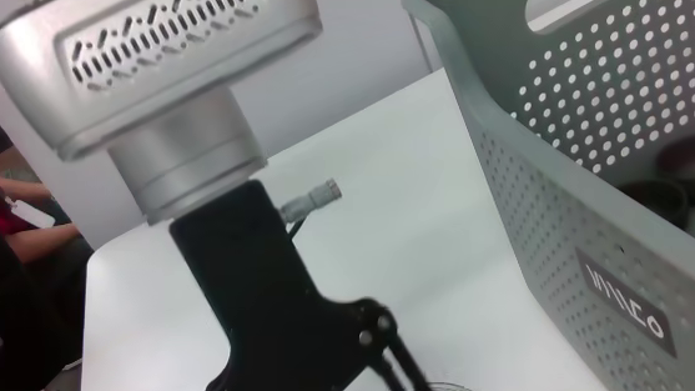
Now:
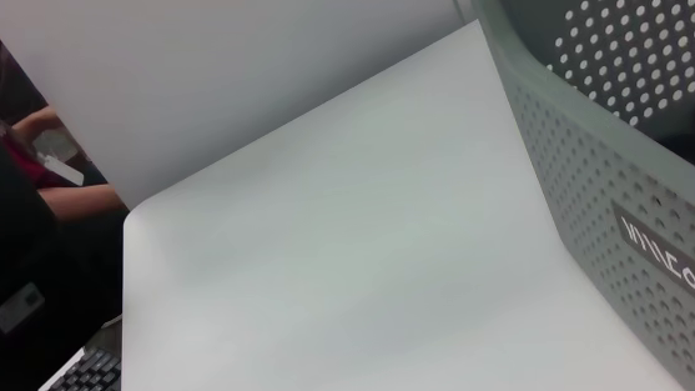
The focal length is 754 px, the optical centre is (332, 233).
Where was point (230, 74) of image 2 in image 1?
hidden
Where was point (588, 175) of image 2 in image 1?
[551, 221]
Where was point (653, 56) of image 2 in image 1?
[615, 106]
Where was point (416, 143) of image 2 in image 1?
[384, 186]
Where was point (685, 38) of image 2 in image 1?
[646, 88]
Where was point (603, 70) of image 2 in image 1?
[566, 118]
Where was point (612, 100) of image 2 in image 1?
[575, 148]
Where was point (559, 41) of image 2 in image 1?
[523, 90]
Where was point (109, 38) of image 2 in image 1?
hidden
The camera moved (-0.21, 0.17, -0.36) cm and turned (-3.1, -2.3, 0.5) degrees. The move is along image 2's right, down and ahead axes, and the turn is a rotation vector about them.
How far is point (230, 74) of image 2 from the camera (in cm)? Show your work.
Same point in image 1: hidden, so can't triangulate
Depth: about 75.5 cm
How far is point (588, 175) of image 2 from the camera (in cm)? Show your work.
Same point in image 1: (551, 221)
Lens distortion: small
With the camera's turn undone = (551, 221) rotated by (3.1, 2.3, -0.5) degrees = (585, 178)
Shift in x = 585 - 588 = -3 px, too small to triangulate
Depth: about 31.6 cm
